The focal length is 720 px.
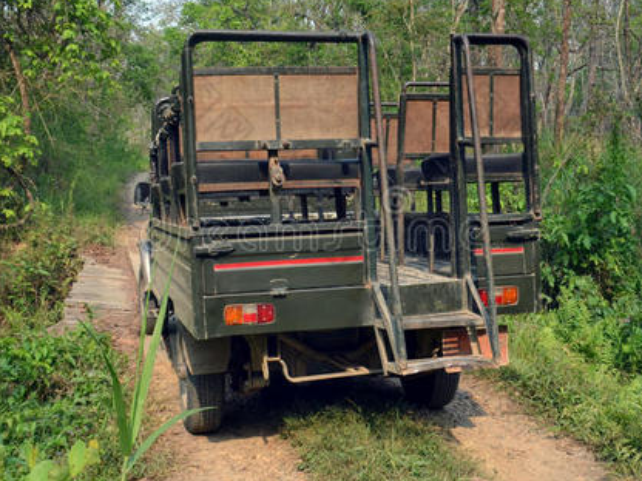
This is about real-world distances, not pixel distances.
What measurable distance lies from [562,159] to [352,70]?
19.2 ft

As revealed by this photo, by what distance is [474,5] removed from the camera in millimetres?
24027

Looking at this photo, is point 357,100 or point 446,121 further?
point 446,121

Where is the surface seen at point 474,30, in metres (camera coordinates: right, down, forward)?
(4.04, -5.54, 18.66)

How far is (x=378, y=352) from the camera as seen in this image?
474 centimetres

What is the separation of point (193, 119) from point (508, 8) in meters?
15.4

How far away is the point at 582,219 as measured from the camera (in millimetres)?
7696

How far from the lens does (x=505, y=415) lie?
222 inches

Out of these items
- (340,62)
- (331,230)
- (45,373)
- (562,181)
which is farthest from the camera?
(340,62)

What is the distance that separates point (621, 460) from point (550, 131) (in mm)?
8623

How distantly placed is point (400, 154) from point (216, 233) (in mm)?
1789

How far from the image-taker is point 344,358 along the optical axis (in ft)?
16.7

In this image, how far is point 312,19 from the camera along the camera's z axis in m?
22.5

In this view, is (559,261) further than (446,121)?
Yes

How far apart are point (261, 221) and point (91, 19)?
583cm

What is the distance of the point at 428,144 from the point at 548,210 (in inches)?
131

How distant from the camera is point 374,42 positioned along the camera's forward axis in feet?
14.4

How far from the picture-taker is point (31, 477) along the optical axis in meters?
1.91

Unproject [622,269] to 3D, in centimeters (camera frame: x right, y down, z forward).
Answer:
(333, 31, 792)

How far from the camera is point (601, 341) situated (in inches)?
262

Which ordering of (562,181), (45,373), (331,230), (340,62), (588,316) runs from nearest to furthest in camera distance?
(331,230) → (45,373) → (588,316) → (562,181) → (340,62)

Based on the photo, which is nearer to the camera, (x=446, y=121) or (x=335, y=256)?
(x=335, y=256)

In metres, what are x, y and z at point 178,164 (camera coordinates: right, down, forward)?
(-0.99, -0.53, 4.95)
